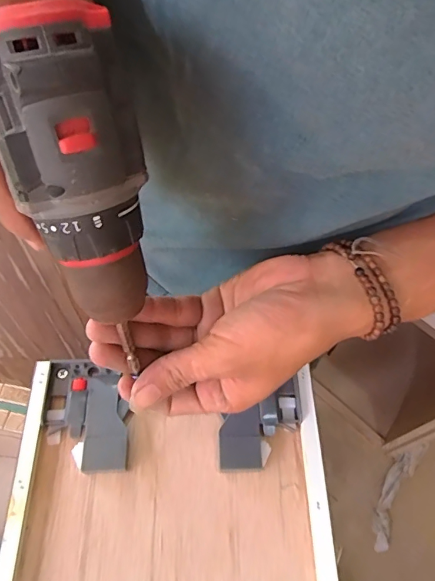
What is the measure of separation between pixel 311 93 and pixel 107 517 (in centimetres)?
26.7

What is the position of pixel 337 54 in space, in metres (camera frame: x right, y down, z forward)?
(0.046, -0.090, 0.167)

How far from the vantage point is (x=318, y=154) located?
206mm

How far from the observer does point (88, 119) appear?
163mm

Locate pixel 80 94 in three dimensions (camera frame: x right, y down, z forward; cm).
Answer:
(-4.9, -7.0, 15.7)

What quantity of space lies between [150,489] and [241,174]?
0.20 meters

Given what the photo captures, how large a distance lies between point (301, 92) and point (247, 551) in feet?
0.85

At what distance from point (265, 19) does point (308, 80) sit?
29mm

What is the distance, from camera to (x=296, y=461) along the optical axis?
299 mm

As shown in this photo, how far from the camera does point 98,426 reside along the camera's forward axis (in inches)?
11.64

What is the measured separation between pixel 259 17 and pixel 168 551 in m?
0.29

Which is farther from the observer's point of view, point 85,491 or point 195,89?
point 85,491

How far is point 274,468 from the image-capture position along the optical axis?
294mm

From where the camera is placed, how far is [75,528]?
0.894 feet

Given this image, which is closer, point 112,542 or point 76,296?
point 76,296

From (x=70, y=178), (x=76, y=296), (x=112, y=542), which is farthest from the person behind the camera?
(x=112, y=542)

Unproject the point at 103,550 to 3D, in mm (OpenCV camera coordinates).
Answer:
(-69, 158, 266)

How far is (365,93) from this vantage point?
17.1cm

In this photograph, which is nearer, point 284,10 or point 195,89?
point 284,10

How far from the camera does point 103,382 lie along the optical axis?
313mm

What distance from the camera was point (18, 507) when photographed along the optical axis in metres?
0.27

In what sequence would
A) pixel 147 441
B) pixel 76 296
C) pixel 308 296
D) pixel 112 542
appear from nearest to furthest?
1. pixel 76 296
2. pixel 308 296
3. pixel 112 542
4. pixel 147 441

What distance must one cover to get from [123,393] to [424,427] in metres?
1.01
